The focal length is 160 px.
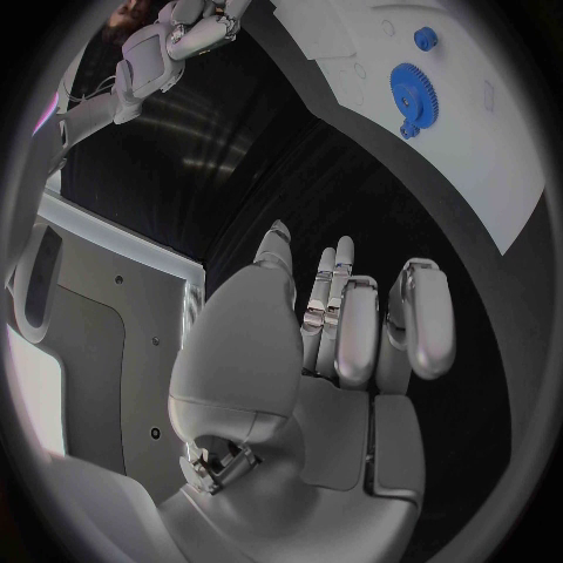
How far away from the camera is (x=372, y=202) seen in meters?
0.40

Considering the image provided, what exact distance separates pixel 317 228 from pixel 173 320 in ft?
3.95

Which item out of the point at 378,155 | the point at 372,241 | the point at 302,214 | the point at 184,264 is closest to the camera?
the point at 378,155

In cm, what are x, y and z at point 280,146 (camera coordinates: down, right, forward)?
(-65.7, -1.9, 83.6)

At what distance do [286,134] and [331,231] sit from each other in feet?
2.12

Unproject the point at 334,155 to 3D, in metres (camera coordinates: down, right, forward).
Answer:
(-0.395, 0.197, 0.532)

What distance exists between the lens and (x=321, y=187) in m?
0.56

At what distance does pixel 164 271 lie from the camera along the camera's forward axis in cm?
115.8

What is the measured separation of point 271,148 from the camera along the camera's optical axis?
2.761 feet

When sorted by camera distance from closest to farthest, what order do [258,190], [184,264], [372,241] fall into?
[372,241]
[258,190]
[184,264]

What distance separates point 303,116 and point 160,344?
60.56 inches

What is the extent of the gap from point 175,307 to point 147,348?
13.98 inches

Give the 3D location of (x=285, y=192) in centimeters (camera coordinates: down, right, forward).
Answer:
(-34.1, 0.8, 72.0)

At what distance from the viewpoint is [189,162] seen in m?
0.79

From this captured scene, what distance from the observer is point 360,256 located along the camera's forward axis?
40.2 cm

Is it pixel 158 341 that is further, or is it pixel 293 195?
pixel 158 341

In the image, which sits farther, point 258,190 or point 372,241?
point 258,190

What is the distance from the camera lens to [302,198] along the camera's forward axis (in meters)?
0.63

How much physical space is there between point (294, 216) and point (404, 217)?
0.42 meters

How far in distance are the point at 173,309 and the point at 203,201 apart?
0.72 m

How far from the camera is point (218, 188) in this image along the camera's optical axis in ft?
3.19

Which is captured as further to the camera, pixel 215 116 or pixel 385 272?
pixel 215 116

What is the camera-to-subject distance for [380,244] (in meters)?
0.36
